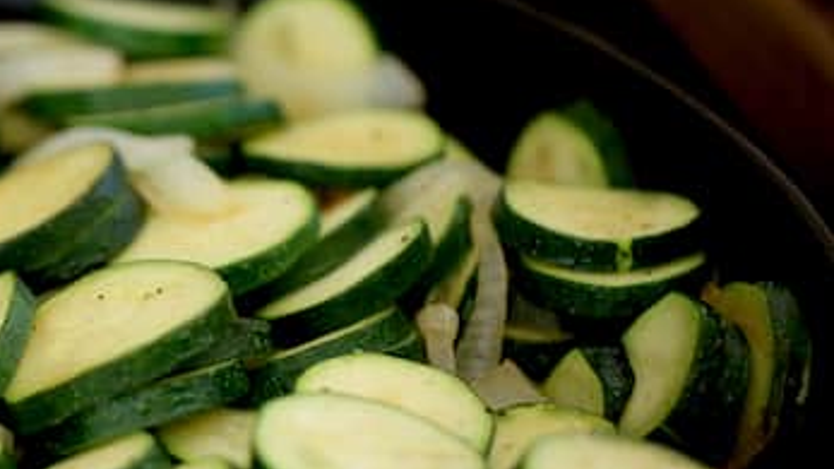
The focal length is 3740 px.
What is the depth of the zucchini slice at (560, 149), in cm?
82.1
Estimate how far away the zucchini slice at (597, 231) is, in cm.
78.2
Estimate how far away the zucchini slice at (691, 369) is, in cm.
74.9
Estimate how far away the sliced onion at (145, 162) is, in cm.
81.5
